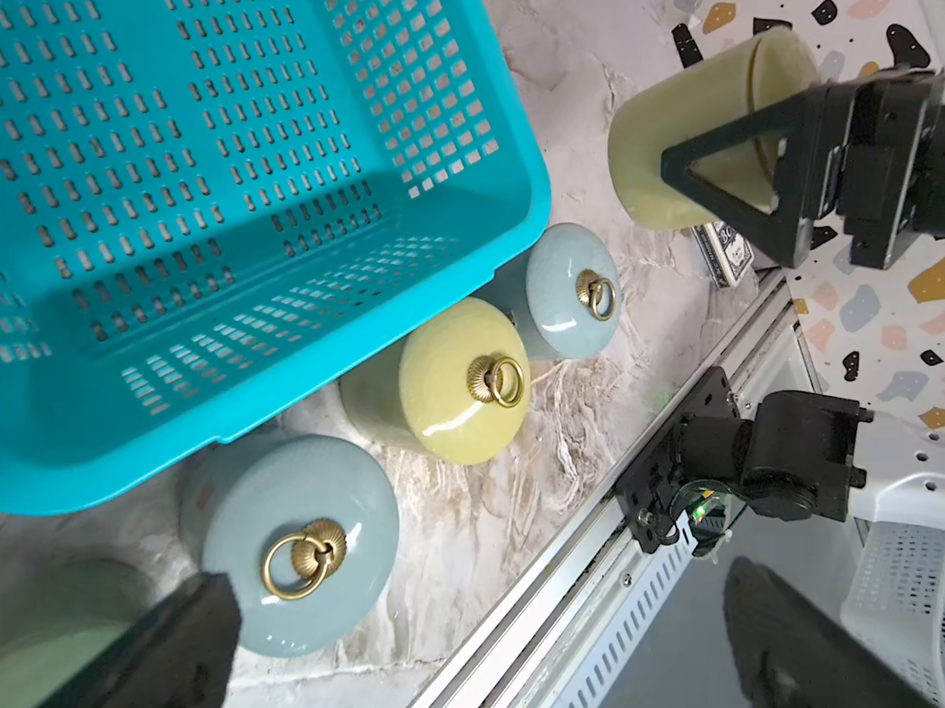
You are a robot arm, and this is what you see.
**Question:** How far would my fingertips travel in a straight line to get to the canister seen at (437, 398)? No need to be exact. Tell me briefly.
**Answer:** approx 152 mm

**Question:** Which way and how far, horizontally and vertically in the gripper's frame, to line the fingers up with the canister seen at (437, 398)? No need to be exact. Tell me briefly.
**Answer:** The gripper should go 22 mm left and 62 mm down.

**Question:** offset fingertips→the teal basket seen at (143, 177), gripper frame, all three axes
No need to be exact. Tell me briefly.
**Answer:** You'd move 170 mm left, 25 mm up and 193 mm forward.

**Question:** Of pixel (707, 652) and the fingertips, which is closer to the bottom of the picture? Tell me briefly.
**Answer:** Pixel (707, 652) is closer to the bottom edge than the fingertips.

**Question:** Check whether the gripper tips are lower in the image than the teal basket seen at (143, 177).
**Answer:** Yes.

